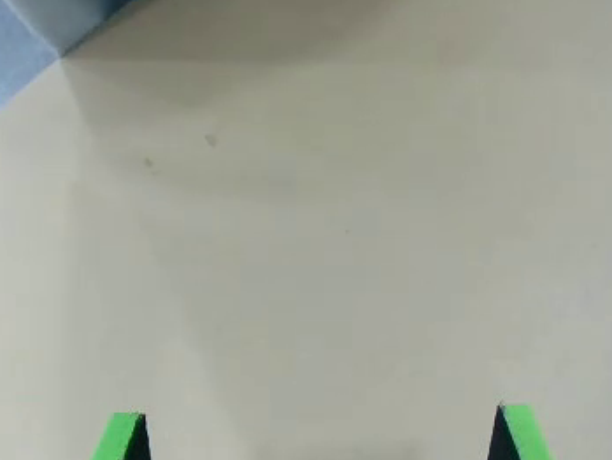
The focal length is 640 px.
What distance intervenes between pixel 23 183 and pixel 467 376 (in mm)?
417

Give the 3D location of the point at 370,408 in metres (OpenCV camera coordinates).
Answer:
(0.046, 0.121, 0.422)

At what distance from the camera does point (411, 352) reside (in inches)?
16.78

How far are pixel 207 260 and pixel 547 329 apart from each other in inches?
10.02

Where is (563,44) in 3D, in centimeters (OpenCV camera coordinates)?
(20.4, -14.0, 45.3)

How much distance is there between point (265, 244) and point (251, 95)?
126 mm

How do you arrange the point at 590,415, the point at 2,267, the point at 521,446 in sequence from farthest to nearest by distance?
the point at 2,267, the point at 590,415, the point at 521,446

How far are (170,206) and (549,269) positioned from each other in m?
0.292

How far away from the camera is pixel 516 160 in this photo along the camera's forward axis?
442 millimetres

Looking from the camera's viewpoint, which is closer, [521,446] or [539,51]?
[521,446]

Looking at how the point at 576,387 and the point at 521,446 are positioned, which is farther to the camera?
the point at 576,387

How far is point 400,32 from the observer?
1.606 feet

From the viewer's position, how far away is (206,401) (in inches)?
17.76

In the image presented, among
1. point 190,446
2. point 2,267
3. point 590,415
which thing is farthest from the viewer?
point 2,267

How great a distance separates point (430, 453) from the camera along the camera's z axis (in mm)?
405

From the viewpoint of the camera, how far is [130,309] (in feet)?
1.592

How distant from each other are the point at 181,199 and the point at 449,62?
23.8 cm

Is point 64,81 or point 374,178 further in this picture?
point 64,81

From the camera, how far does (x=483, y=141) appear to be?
0.452m

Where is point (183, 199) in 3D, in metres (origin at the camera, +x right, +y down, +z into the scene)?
(-0.097, -0.024, 0.499)

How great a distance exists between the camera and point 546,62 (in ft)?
1.487

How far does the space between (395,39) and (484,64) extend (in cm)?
7.4

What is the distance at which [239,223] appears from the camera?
48.1 cm
